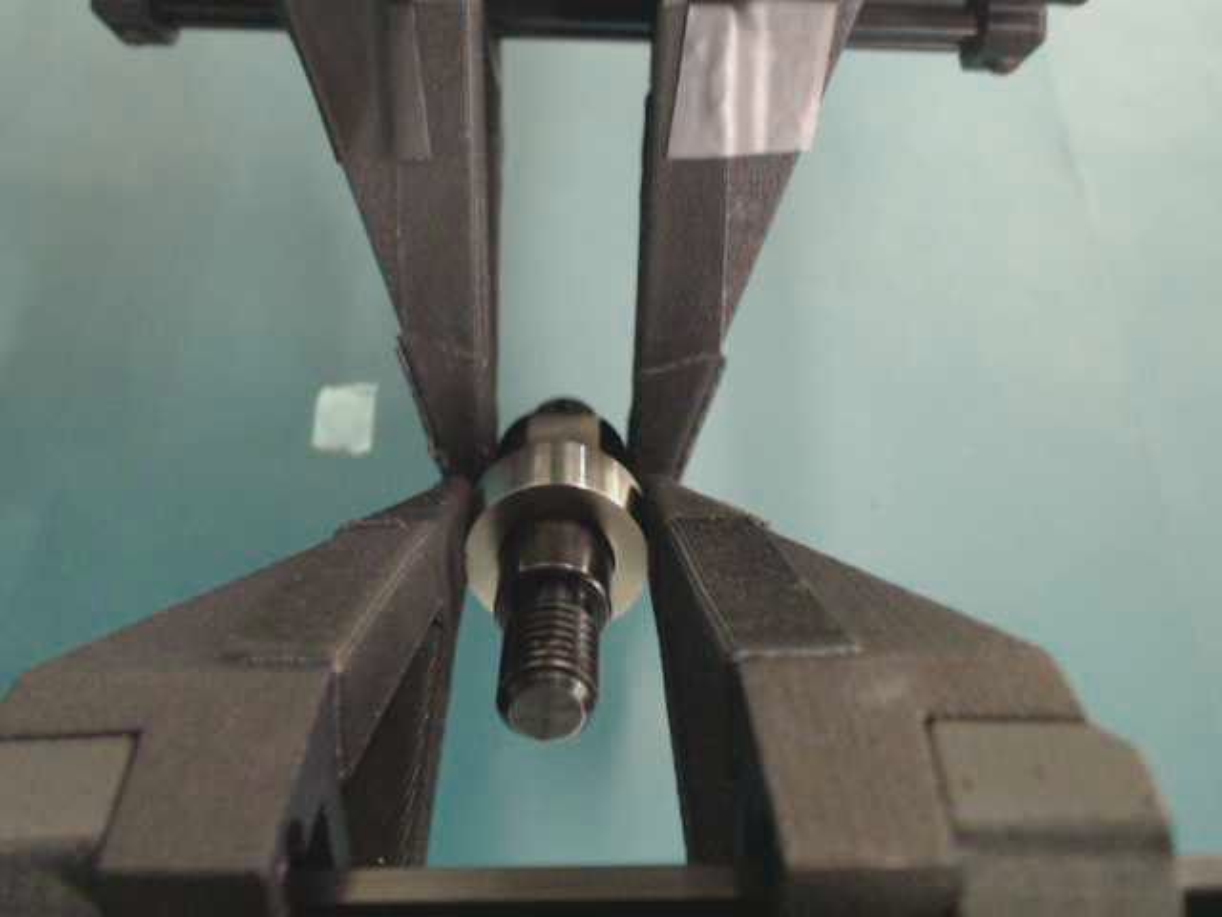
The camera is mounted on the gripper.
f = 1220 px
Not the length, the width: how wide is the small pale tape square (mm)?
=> 10 millimeters
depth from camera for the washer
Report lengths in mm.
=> 151 millimeters
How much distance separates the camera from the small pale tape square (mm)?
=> 205 millimeters
